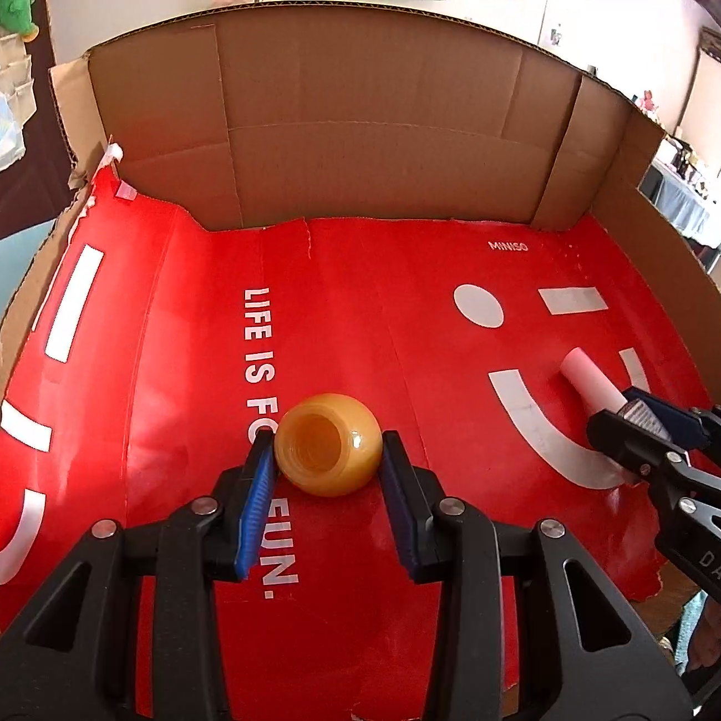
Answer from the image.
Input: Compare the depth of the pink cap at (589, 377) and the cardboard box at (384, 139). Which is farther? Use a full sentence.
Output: As for the pink cap at (589, 377) and the cardboard box at (384, 139), the farther away is the cardboard box.
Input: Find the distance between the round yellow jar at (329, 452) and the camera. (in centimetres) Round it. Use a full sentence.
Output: The estimated depth of the round yellow jar at (329, 452) from the camera is 10 centimetres.
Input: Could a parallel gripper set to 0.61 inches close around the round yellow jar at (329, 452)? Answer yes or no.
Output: no
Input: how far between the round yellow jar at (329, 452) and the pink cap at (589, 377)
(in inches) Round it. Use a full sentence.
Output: The real-world distance between the round yellow jar at (329, 452) and the pink cap at (589, 377) is approximately 5 inches.
